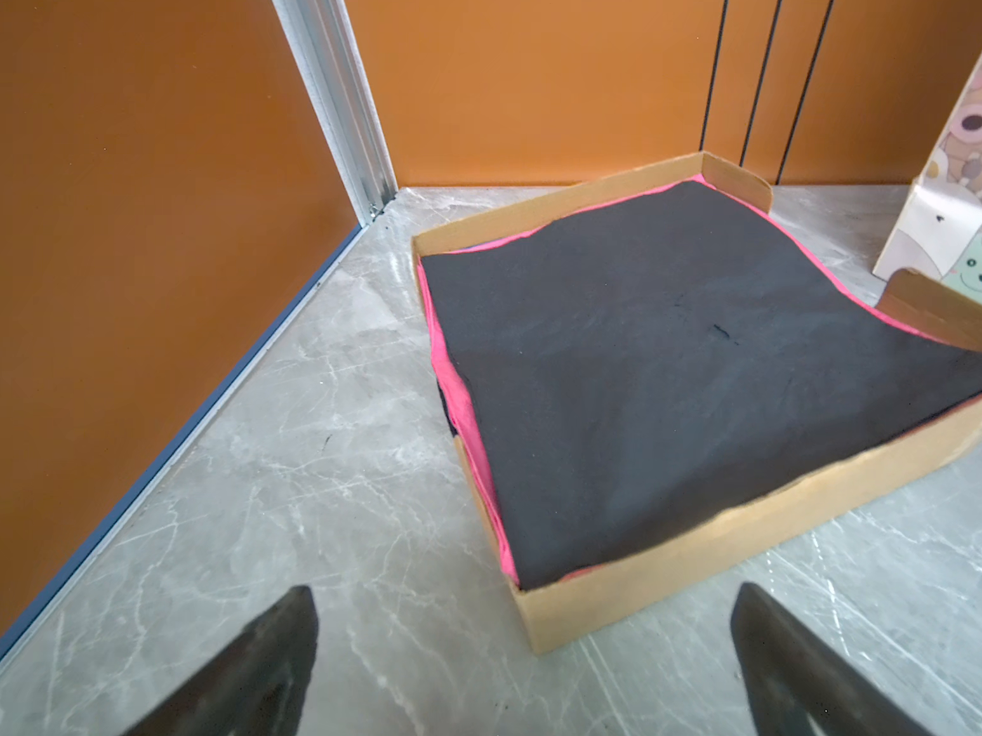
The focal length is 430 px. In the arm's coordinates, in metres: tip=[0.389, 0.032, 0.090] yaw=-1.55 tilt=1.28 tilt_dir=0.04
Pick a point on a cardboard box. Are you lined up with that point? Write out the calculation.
Cardboard box: pixel (581, 603)
Going straight down, the gripper lands at: (546, 691)
Offset right in the image ≈ 0.013 m
Offset up in the image ≈ 0.013 m
Image right, in the arm's axes = (cos(yaw), sin(yaw)) = (cos(-1.55), sin(-1.55)) = (0.021, -1.000)
Image up, in the arm's axes = (-sin(yaw), cos(yaw)) = (1.000, 0.021)
Move = offset right × image right + offset up × image up = 0.013 × (0.021, -1.000) + 0.013 × (1.000, 0.021) = (0.013, -0.013) m
Target = tip + move = (0.389, 0.032) + (0.013, -0.013) = (0.402, 0.019) m
Length of the move = √(0.013² + (-0.013)²) = 0.018 m
Lined up (within 0.02 m)? 0.018 < 0.02, so yes
